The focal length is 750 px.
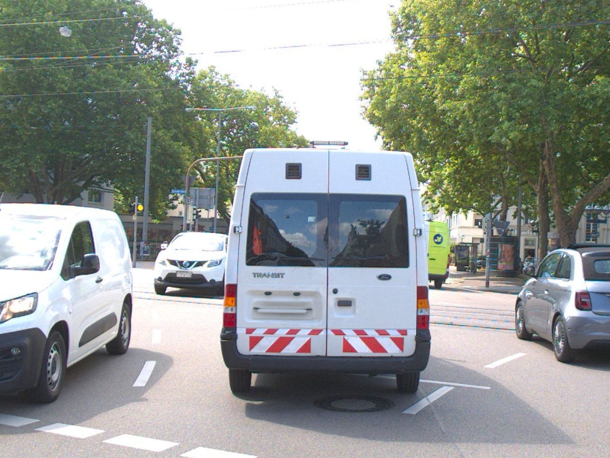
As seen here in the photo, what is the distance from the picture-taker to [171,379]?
8.09m

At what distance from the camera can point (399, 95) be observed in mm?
34775

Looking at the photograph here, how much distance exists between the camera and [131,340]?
32.8 feet

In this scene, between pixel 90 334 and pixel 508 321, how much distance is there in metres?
9.44

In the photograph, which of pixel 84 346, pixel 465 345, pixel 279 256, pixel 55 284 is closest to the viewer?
pixel 55 284

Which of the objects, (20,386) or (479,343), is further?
(479,343)

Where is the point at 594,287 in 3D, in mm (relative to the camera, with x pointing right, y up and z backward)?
(3734, -710, -9440)

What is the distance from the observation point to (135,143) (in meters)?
50.9

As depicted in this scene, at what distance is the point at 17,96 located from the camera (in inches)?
2338

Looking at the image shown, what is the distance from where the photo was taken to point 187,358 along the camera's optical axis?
31.3 ft

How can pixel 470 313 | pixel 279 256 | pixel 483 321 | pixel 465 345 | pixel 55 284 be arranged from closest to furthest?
pixel 55 284 → pixel 279 256 → pixel 465 345 → pixel 483 321 → pixel 470 313

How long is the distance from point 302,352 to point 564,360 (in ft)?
15.6

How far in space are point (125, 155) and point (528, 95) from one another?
3036 cm

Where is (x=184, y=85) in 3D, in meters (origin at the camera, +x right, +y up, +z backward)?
(-9.33, 10.64, -59.08)

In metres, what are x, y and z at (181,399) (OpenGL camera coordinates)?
(-1.17, -1.54, -7.16)

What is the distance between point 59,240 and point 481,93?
26.8 metres

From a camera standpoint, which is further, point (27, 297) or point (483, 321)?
point (483, 321)

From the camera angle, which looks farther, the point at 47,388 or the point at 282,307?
the point at 47,388

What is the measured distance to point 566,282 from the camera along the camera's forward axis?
380 inches

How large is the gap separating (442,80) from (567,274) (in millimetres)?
25286

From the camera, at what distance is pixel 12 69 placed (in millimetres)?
47055

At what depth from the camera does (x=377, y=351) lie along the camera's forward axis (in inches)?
264

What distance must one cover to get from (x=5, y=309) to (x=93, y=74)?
4653cm
